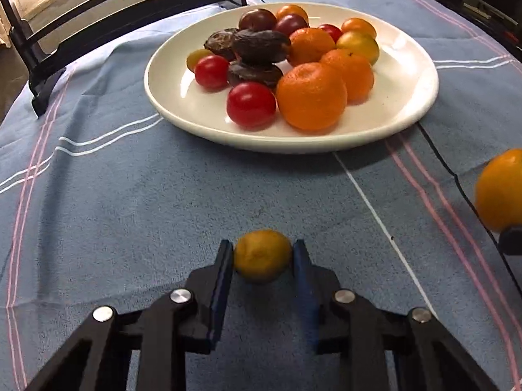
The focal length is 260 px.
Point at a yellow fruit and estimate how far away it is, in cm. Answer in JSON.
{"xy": [263, 254], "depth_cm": 11.1}
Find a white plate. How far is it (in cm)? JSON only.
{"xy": [405, 88], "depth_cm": 18.0}
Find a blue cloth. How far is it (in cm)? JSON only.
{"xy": [96, 203], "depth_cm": 15.8}
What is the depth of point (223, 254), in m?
0.107
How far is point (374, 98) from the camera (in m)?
0.183
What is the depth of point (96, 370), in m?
0.042
